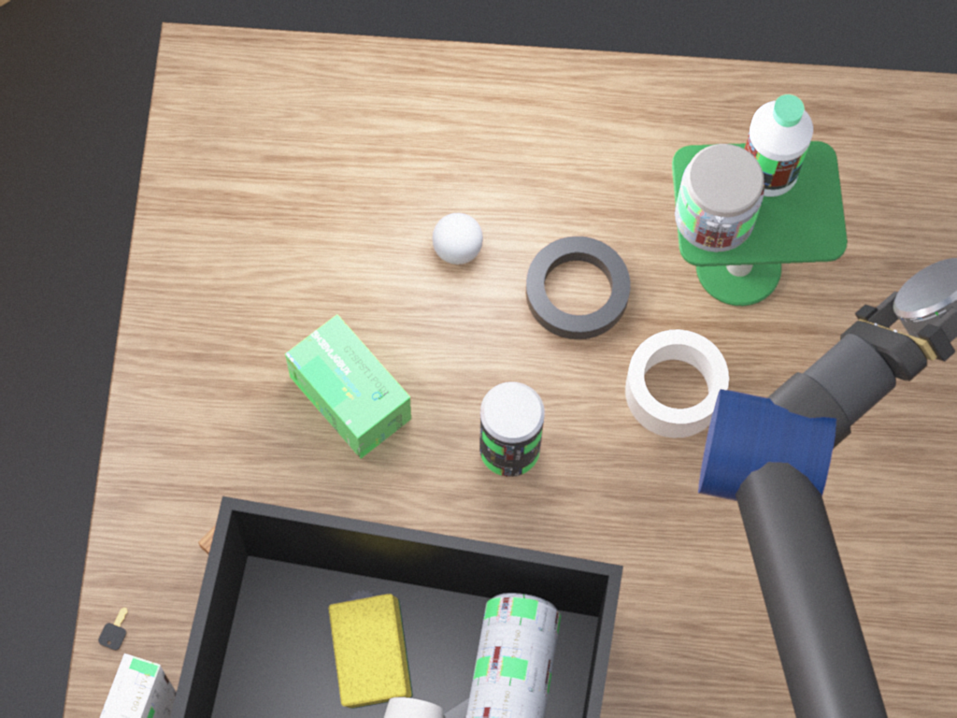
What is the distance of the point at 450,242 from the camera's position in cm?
222.8

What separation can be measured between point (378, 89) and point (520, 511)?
53.6cm

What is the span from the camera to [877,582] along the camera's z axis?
2.145m

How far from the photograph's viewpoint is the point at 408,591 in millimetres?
2134

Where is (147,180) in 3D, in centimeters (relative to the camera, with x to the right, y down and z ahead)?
(-37.7, -20.3, 230.8)

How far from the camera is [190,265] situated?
2270 mm

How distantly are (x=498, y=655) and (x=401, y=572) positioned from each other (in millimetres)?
175

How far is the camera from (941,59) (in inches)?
128.97

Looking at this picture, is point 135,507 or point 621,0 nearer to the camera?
point 135,507

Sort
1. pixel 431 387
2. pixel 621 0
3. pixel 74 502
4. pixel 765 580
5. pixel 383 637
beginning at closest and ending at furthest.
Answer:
pixel 765 580, pixel 383 637, pixel 431 387, pixel 74 502, pixel 621 0

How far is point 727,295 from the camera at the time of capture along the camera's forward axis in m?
2.255

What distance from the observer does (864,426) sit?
2.209 metres

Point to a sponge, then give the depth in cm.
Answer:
[370,651], 206.1 cm

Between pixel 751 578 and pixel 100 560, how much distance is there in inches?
27.17

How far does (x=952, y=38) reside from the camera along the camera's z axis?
329.0cm

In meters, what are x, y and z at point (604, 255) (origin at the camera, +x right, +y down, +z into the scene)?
(0.140, -0.115, 2.254)

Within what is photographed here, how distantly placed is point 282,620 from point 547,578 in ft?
0.974

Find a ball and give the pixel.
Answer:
(457, 238)

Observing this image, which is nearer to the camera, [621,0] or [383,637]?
[383,637]
